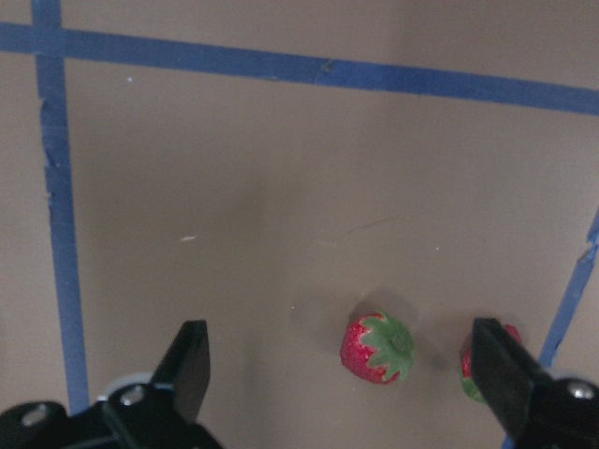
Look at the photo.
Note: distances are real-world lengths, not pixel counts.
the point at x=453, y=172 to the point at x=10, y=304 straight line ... 19.8 centimeters
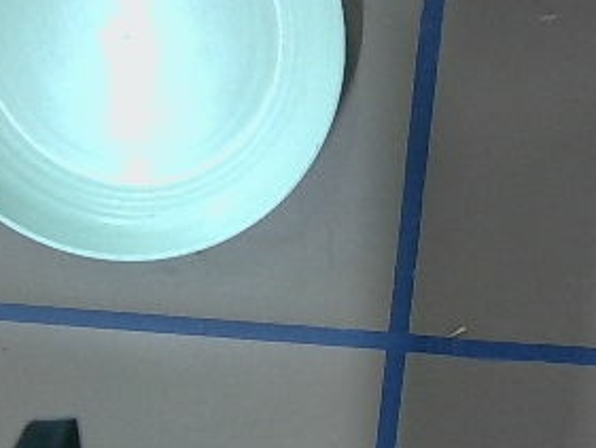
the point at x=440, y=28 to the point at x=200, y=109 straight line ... 11.2 centimeters
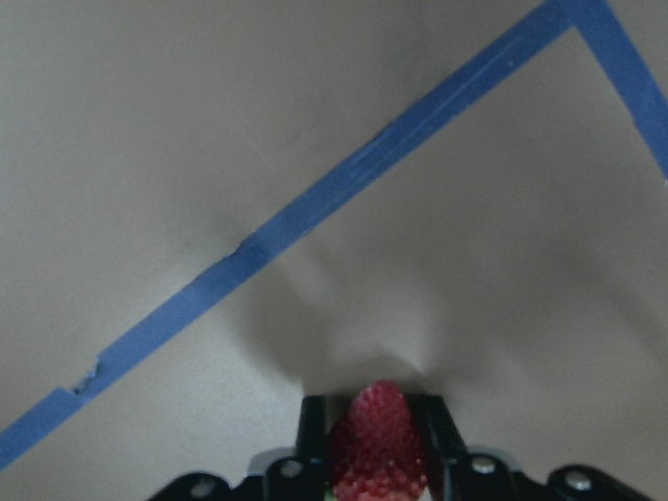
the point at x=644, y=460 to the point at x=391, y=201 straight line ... 11.7 centimeters
